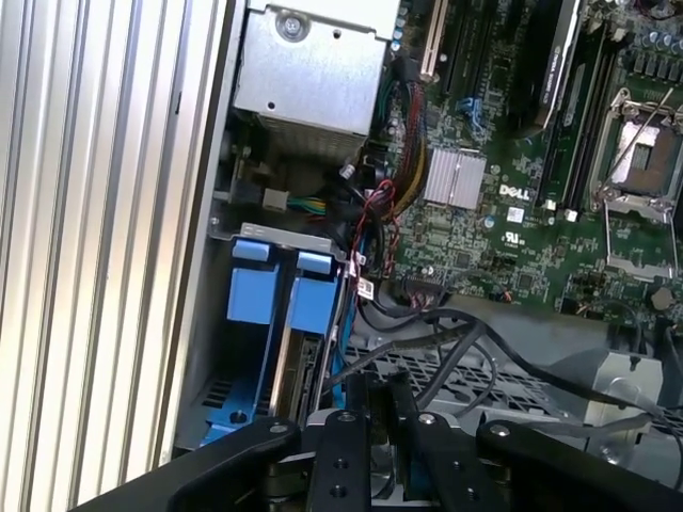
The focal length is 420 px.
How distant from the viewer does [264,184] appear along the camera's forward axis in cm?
25.9

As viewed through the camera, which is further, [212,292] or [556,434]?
[556,434]

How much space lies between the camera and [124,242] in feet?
1.12

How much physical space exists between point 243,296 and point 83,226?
0.686 ft

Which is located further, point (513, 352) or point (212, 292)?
point (513, 352)

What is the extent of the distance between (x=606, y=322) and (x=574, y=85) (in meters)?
0.20

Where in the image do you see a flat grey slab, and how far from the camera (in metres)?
(299,372), 0.221 metres

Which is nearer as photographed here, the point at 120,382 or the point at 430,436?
the point at 430,436

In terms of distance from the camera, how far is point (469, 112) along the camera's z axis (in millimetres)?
331

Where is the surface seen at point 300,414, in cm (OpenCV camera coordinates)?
(-2.1, 8.1, 22.4)

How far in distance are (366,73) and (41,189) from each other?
28.4cm

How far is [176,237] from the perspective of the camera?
345 millimetres

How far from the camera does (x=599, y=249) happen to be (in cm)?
36.2

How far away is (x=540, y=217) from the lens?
0.35m

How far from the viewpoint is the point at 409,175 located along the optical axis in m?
0.28

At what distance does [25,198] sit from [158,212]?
0.333ft

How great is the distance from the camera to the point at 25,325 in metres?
0.34

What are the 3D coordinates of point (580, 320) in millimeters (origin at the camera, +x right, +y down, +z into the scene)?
(217, 53, 380)
